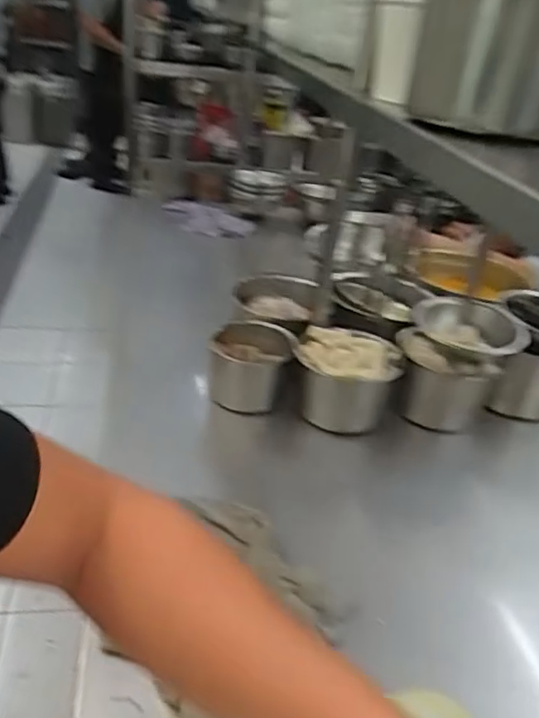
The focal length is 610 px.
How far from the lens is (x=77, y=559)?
0.331m

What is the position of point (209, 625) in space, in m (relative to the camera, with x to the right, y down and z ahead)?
(-0.032, 0.139, 0.315)

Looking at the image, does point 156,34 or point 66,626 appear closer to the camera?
point 66,626

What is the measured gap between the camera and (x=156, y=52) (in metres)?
1.882

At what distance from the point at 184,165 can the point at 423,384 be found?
4.974ft

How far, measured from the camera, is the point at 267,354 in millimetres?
972

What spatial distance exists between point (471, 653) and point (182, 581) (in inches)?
26.08

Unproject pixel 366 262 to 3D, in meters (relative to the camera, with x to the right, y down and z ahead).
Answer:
(0.208, -0.207, 1.321)

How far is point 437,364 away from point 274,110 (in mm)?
1698

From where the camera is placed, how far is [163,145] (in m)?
2.059

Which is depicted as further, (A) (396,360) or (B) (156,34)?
(B) (156,34)

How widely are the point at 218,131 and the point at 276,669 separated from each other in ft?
6.686

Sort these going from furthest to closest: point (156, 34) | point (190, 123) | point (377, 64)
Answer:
point (190, 123)
point (156, 34)
point (377, 64)

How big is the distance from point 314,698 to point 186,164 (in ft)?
6.752

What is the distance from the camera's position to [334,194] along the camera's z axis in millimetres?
1645

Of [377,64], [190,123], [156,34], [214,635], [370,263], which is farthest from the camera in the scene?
[190,123]

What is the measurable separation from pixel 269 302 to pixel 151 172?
1269 mm

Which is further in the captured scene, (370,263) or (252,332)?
(370,263)

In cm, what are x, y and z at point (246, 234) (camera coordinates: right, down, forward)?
(-5.9, -31.6, 154.8)

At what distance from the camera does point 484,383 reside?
99.0 cm

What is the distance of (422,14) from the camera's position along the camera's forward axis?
67.0 centimetres

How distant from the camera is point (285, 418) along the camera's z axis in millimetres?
930

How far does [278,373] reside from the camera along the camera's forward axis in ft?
2.931
